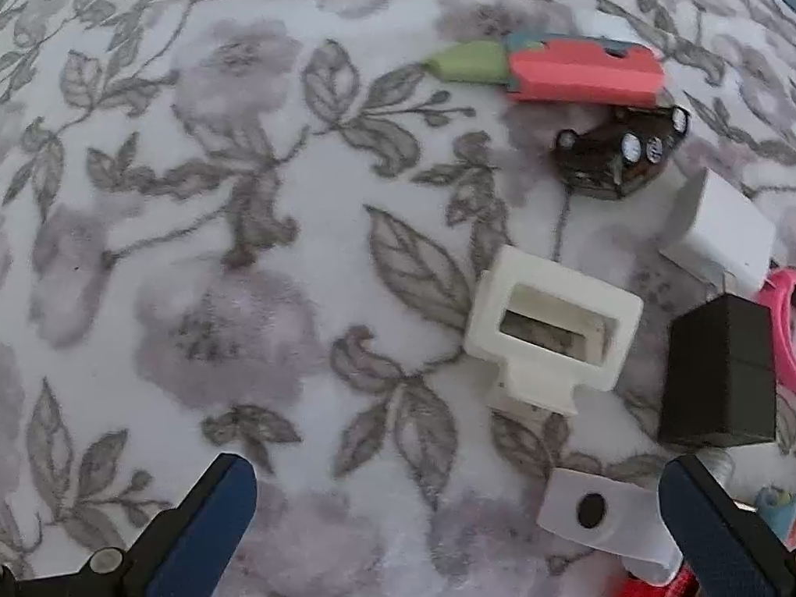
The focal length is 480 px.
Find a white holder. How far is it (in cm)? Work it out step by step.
Pixel: (527, 294)
Edge pixels: (470, 315), (620, 370)
Span in pixels = √((620 - 470)² + (370 - 315)²) = 160 px
Real span ≈ 5.2 cm
Depth = focal length × real span / span in pixels = 480 × 5.2 / 160 = 15.6 cm
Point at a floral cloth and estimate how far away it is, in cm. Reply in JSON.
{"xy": [159, 202], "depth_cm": 16.1}
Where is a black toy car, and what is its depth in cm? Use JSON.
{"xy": [610, 160], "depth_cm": 15.6}
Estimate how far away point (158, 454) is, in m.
0.142
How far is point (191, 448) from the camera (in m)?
0.144
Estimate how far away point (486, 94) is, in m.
0.192
